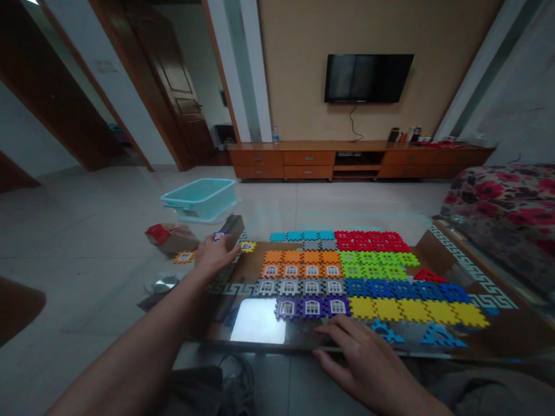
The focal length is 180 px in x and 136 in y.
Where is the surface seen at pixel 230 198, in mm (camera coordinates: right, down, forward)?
(-195, -56, 810)

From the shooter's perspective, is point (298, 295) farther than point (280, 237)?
No

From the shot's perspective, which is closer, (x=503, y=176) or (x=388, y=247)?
(x=388, y=247)

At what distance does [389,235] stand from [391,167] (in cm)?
143.9

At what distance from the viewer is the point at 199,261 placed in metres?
0.466

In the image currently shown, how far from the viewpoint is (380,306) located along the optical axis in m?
0.359

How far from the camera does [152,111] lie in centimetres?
204.0

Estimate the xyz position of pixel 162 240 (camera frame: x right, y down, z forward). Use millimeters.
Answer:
(-615, 233, 1072)

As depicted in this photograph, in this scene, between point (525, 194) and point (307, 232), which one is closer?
point (307, 232)

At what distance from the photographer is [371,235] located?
57.2 centimetres

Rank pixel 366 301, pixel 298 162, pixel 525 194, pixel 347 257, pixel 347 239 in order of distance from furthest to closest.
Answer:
pixel 298 162 > pixel 525 194 > pixel 347 239 > pixel 347 257 > pixel 366 301

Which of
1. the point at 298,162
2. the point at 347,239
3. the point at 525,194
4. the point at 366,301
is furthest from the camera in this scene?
the point at 298,162

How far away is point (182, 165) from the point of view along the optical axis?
2857 millimetres

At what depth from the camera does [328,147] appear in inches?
71.80

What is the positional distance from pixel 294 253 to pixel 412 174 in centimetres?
177.5

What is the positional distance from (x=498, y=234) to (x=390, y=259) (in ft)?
2.671

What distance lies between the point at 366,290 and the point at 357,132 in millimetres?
2095

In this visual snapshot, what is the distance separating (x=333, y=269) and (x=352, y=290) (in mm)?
77

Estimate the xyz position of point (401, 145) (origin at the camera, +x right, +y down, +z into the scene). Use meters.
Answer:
(1.506, -1.002, 1.979)

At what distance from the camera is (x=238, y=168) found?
1935 millimetres

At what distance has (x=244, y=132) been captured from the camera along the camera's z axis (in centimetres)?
195.8

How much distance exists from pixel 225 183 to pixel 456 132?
240.2 cm

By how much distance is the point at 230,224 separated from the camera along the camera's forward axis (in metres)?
0.860
